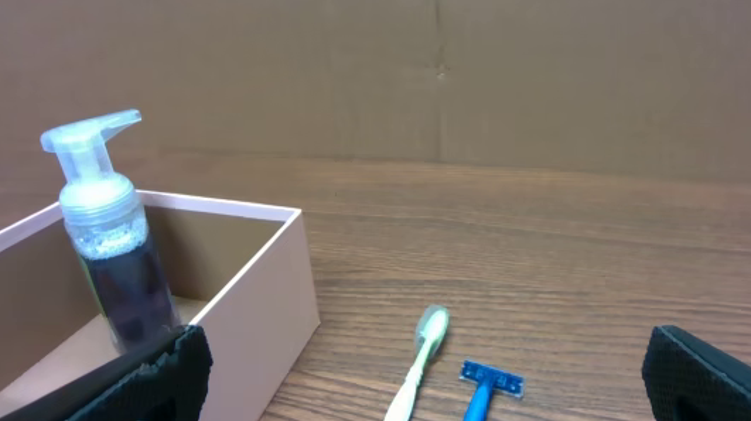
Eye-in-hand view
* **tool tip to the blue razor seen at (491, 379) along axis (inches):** 5.7
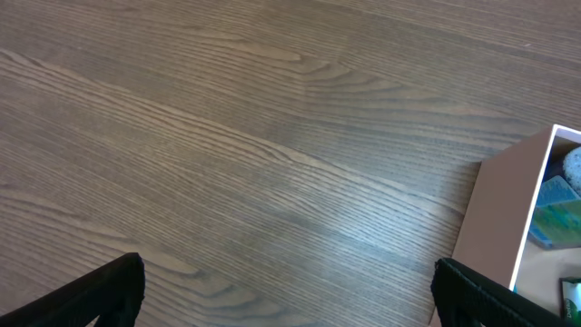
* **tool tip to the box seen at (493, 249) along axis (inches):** 4.3
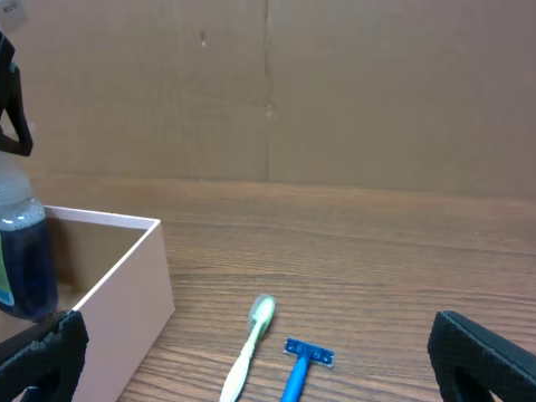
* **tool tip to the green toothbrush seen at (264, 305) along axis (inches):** 7.6
